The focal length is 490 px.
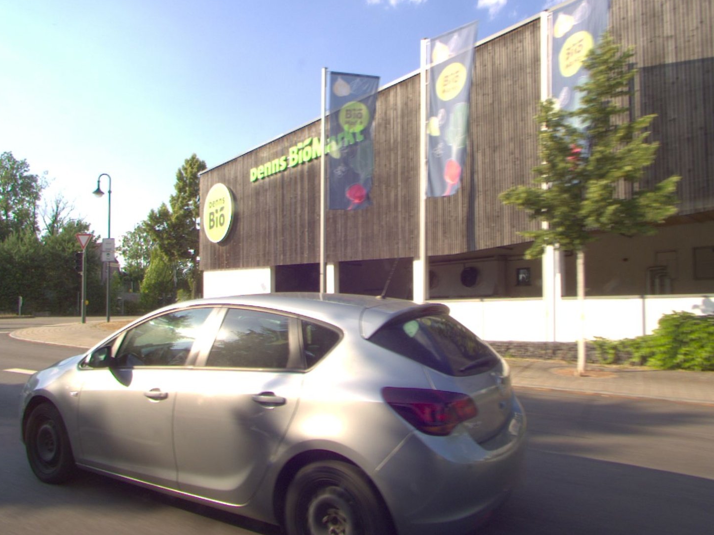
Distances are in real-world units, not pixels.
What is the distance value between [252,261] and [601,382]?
18225mm

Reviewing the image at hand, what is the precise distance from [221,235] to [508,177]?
16.3 metres

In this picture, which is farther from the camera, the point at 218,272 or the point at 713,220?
the point at 218,272

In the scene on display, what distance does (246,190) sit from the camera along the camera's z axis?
967 inches

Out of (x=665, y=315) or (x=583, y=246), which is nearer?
(x=583, y=246)

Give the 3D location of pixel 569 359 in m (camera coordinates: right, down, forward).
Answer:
(4.42, 1.84, 10.20)

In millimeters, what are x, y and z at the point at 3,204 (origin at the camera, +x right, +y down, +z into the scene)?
(-43669, -7532, 59221)

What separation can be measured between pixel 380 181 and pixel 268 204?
7.33m

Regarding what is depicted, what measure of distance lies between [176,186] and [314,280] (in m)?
10.4

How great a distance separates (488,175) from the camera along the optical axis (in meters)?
14.5

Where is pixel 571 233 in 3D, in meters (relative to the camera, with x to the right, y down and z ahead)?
(3.93, -0.60, 9.05)

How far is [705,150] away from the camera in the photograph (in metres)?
10.7

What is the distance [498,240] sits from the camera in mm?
14148

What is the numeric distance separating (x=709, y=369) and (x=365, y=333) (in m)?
9.03

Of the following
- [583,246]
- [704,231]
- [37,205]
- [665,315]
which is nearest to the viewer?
[583,246]

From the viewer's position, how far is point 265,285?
23242mm

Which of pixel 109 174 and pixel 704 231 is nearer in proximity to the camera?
pixel 704 231

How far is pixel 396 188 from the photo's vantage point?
56.4ft

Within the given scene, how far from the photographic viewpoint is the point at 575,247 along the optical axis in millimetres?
9062

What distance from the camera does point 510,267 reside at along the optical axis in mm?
20824

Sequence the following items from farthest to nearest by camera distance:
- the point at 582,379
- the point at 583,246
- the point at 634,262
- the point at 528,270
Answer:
1. the point at 528,270
2. the point at 634,262
3. the point at 583,246
4. the point at 582,379

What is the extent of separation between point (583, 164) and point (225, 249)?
20.3 meters

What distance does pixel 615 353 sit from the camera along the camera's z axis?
386 inches
